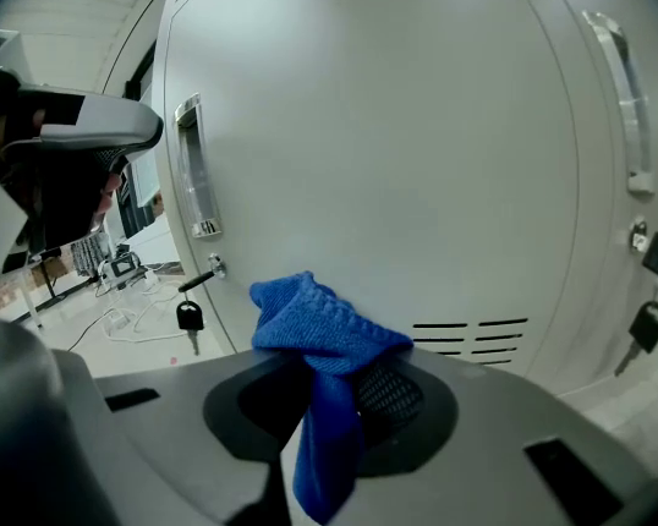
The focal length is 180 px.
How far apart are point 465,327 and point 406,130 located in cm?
10.1

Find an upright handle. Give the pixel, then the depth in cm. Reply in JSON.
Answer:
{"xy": [190, 170], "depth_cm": 11.1}

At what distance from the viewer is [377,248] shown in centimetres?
8.6

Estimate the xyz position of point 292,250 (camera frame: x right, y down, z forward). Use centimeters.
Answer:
(-2.1, -0.7, 10.4)

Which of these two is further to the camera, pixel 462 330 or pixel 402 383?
pixel 462 330

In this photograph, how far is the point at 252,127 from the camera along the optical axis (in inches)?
3.28

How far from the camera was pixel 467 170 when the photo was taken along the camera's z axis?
5.9cm

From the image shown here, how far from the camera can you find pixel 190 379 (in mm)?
55

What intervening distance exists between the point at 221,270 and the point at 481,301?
0.169 metres

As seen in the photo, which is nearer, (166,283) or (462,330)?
(462,330)

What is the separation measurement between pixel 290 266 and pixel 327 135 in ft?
0.239

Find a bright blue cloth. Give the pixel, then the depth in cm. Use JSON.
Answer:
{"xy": [321, 328], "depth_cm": 8.5}

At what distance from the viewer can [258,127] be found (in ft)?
0.270

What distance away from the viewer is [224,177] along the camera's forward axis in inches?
4.02

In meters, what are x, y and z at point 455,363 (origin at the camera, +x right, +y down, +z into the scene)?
(0.054, 0.044, 0.065)

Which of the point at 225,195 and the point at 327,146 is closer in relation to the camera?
the point at 327,146

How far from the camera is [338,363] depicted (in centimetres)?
8.4

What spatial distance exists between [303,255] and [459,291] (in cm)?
8.3

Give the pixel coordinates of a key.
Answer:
[190, 316]

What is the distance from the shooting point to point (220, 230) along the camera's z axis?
4.69 inches
